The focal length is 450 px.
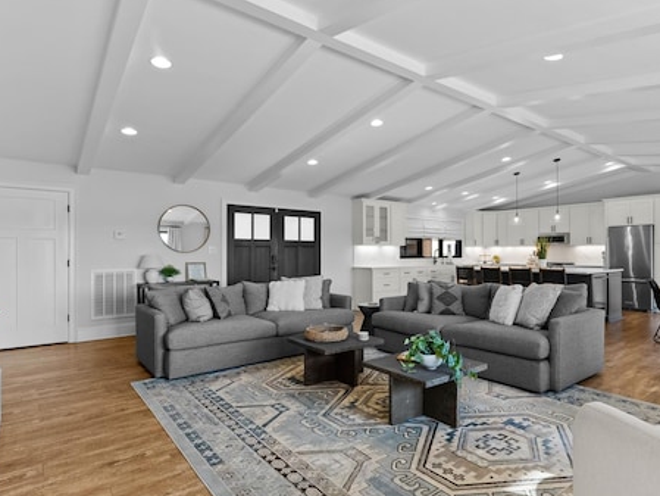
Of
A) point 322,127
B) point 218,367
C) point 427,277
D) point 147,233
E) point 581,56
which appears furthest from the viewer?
point 427,277

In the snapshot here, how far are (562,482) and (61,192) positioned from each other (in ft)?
20.9

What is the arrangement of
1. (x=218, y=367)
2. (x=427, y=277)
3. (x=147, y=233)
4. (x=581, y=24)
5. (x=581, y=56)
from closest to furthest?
(x=581, y=24) → (x=581, y=56) → (x=218, y=367) → (x=147, y=233) → (x=427, y=277)

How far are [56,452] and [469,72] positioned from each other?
13.3 feet

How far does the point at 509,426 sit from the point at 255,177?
5.40 meters

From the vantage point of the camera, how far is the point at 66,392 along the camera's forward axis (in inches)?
159

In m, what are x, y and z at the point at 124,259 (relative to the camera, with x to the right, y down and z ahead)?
(-2.78, 0.16, 6.63)

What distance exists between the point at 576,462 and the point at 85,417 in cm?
323

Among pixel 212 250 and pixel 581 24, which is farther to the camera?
pixel 212 250

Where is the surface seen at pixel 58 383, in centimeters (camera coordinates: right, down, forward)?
(-236, 119, 433)

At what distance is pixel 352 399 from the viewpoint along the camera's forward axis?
351cm

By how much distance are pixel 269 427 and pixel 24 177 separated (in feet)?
15.8

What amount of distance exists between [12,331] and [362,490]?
542cm

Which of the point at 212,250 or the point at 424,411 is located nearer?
the point at 424,411

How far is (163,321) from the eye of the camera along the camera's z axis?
439cm

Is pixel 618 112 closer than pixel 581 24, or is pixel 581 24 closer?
pixel 581 24

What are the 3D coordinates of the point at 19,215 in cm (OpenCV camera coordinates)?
(-368, -39, 597)

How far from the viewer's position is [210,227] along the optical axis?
7280 millimetres

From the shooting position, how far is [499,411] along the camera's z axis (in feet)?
10.2

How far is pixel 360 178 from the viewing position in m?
7.72

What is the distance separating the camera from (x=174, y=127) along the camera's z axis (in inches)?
203

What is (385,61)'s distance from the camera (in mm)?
3795

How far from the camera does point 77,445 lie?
116 inches
